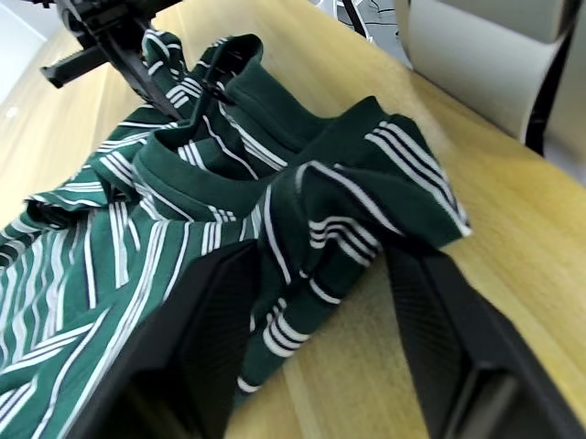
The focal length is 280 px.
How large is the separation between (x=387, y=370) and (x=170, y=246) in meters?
0.12

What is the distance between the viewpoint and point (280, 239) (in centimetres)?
9.8

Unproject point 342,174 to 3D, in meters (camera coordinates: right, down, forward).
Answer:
(0.013, -0.018, 0.084)

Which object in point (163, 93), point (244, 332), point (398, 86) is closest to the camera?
point (244, 332)

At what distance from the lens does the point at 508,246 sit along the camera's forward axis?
8.7 cm

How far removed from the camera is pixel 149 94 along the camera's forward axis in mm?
195

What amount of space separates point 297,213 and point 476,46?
3.32 inches

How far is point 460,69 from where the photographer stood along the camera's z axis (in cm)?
10.8

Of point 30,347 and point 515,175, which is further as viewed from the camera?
point 30,347

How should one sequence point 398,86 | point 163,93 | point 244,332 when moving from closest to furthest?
point 244,332
point 398,86
point 163,93

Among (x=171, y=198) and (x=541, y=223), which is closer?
(x=541, y=223)

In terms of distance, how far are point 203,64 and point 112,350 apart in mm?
188

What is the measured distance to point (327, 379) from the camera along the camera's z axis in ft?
0.30

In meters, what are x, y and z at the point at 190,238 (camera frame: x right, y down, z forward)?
(-0.055, 0.002, 0.138)

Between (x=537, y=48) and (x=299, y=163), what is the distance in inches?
3.39

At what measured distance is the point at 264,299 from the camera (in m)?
0.10

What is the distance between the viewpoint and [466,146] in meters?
0.11

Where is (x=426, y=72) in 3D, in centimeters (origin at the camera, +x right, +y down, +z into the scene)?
(5.9, -7.6, 13.1)

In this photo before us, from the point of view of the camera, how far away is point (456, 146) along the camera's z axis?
111 millimetres

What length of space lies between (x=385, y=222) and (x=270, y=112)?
10.0 centimetres

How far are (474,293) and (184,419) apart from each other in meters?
0.07

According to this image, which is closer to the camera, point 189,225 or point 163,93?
point 189,225

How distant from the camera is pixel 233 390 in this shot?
0.251ft
